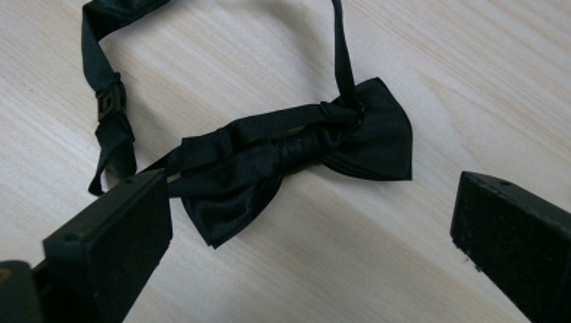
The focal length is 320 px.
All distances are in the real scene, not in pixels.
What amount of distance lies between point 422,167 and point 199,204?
0.103 m

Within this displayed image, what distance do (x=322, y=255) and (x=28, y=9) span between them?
0.176 m

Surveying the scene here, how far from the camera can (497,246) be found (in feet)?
0.253

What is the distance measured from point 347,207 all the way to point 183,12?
0.388 feet

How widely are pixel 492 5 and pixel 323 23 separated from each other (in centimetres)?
8.3

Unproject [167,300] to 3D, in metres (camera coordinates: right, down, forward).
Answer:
(-0.053, 0.063, 0.141)

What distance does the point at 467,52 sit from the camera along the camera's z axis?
151 millimetres

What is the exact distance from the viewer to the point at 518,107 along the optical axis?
151 millimetres

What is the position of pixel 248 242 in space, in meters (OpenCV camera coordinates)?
(-0.017, 0.037, 0.143)

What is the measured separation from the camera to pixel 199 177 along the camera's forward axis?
0.137 meters

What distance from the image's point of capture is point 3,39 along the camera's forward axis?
0.143m

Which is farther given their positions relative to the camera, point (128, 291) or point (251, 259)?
point (251, 259)

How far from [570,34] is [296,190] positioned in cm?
15.3

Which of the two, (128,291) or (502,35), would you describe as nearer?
(128,291)

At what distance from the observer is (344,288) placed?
143 millimetres

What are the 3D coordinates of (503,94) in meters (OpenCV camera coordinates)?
(0.104, -0.032, 0.151)

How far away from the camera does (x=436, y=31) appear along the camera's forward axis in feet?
0.494

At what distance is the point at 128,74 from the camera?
0.144 meters

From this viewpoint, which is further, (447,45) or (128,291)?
(447,45)

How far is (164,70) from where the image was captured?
0.145 m

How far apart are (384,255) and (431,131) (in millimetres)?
62
